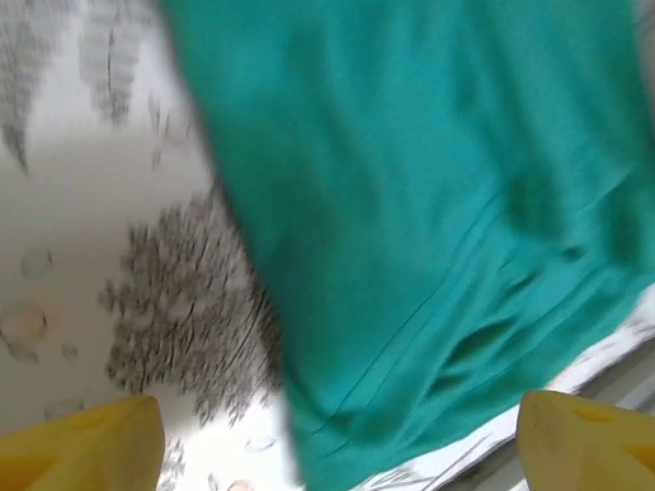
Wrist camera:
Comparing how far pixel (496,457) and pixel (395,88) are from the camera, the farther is pixel (496,457).
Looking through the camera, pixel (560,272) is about 7.2 inches away.
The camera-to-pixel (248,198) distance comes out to 4.9 inches.
